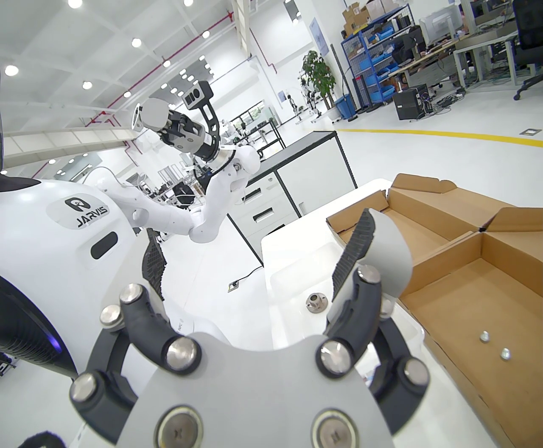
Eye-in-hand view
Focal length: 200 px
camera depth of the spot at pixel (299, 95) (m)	5.893
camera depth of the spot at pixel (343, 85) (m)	4.130
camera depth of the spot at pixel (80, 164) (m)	5.763
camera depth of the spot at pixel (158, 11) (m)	3.789
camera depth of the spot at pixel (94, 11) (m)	3.023
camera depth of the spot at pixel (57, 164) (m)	5.616
